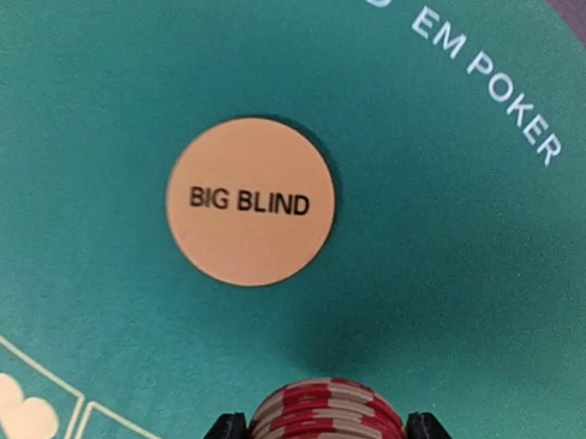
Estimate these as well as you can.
How far apart, point to point, are the surface at (375, 140) and the surface at (101, 335)?
1. 10.7 centimetres 2. 22.6 centimetres
Answer: 1.
I'd like the distance from the camera to the surface at (569, 251).
1. 12.7 centimetres 2. 19.0 centimetres 3. 8.5 centimetres
Answer: 1.
Estimate the distance between the camera and the surface at (419, 379).
1. 12.5 centimetres 2. 21.8 centimetres 3. 7.1 centimetres 4. 38.3 centimetres
Answer: 1.
Tell me how far it is between the surface at (569, 251) and the surface at (467, 389).
1. 2.0 centimetres 2. 6.4 centimetres 3. 1.1 centimetres 4. 3.5 centimetres
Answer: 2.
